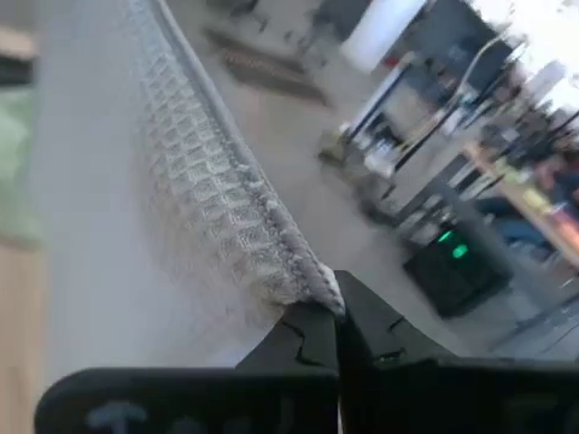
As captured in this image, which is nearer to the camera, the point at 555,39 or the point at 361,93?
the point at 555,39

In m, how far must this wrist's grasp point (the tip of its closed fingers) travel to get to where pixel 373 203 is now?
3.065

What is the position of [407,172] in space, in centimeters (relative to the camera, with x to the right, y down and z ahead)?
(100.3, -37.6, 335.7)

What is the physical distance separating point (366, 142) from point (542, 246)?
1.621 metres

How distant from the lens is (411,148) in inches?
130.99

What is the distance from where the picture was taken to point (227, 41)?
149.23 inches

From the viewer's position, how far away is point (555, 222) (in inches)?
92.24

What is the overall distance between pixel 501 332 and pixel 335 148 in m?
1.858

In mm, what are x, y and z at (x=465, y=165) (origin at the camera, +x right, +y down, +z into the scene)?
(1209, -354, 2707)

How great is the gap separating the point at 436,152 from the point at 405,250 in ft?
2.988

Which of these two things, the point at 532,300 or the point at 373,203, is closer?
the point at 532,300

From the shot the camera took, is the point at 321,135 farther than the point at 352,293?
Yes

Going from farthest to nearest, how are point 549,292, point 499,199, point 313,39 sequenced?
point 313,39 > point 499,199 > point 549,292

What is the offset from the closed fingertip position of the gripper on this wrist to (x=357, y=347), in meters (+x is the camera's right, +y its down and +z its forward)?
(0.003, 0.004, -0.038)

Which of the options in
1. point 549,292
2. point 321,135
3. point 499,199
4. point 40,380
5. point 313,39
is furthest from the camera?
point 313,39

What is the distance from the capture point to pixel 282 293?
10.0cm

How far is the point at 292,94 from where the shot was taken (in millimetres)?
3814

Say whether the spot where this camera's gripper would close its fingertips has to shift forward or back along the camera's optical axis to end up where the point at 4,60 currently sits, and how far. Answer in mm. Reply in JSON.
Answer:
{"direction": "forward", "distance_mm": 490}

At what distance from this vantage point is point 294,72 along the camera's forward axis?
4.237 metres

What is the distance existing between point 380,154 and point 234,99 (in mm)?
1350

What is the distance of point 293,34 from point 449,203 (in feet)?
11.036

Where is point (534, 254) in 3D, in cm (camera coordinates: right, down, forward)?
(170.4, 26.4, 271.7)

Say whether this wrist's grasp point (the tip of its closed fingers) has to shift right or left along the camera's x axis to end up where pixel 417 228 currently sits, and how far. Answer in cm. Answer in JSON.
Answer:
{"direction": "right", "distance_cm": 95.6}

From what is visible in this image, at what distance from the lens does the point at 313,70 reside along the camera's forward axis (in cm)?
464.0

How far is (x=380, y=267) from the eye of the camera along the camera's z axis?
2.568 meters

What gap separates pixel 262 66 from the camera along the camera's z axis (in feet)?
12.673

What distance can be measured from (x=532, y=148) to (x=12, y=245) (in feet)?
10.647
